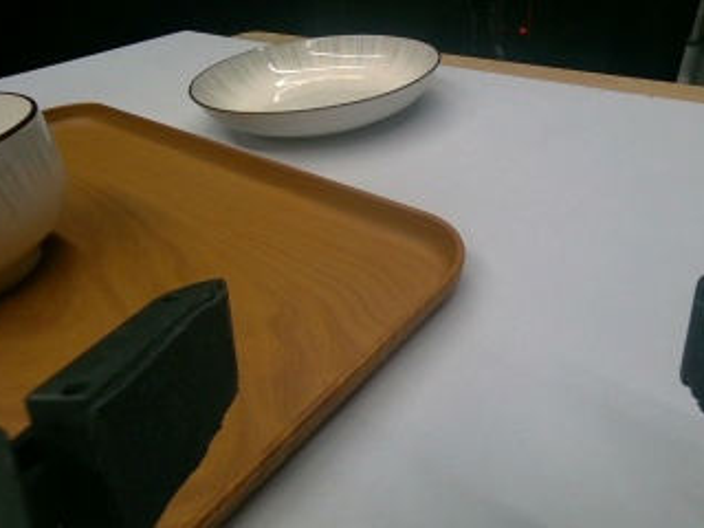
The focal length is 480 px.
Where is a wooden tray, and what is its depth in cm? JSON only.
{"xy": [188, 212], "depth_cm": 24.9}
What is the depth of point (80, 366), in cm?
6.3
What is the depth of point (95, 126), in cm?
35.6
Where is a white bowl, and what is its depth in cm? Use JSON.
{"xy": [313, 86], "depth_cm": 38.9}
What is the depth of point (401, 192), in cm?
25.7
